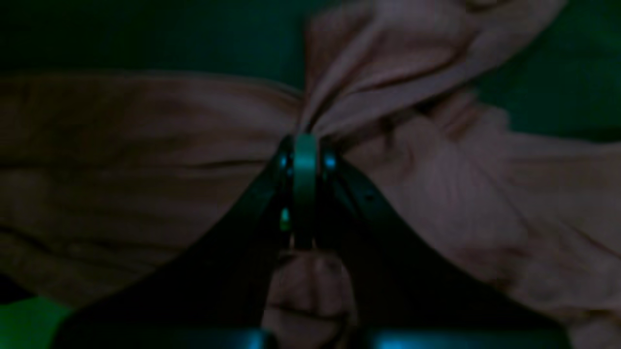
Checking: how far is the spot at pixel 408,160 from my camera right now, in inches? Just the number.
6.6

Distance of the spot at pixel 592,72 from camera < 3 inches? Write 1 for yes and 0 for no.
0

How far is the spot at pixel 62,291 from the spot at pixel 596,224, in inches? Just the number.
16.2

If I'm looking through this camera, how far away is the spot at pixel 596,224, in inches? Just the number.
6.3

How far does the spot at pixel 62,291 lie from the point of view of this shot, in inches? Just the number.
9.2

Please report the distance between the lens and the spot at pixel 601,52. (in inches) Just the number.
5.9

What is the depth value of the spot at pixel 253,49, in inches? Just the number.
7.3

How far is the spot at pixel 362,17 from me, looking through this camera, in inches? Just the number.
6.4

